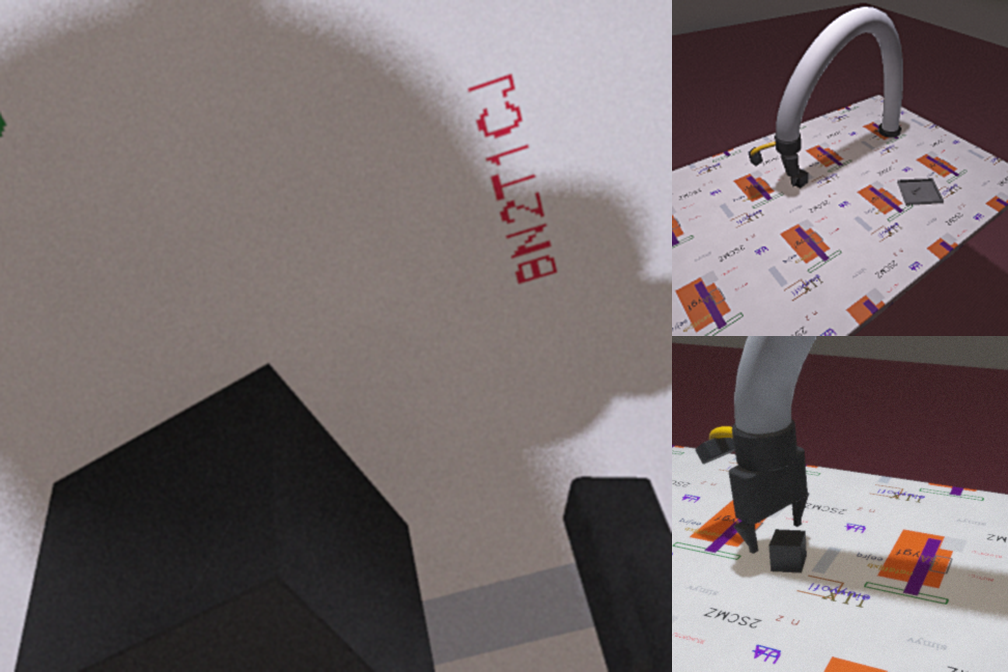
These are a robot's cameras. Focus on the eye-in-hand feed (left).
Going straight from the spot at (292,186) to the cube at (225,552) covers 4.6 centimeters.
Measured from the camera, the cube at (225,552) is 12.3 centimeters away.
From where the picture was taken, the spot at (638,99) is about 12.8 centimeters away.
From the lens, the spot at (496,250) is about 13.9 centimeters away.
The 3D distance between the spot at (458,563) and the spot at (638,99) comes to 8.3 centimeters.
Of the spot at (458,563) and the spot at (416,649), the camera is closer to the spot at (416,649).
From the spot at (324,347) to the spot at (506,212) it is 3.1 centimeters.
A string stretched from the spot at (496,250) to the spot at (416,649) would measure 5.5 centimeters.
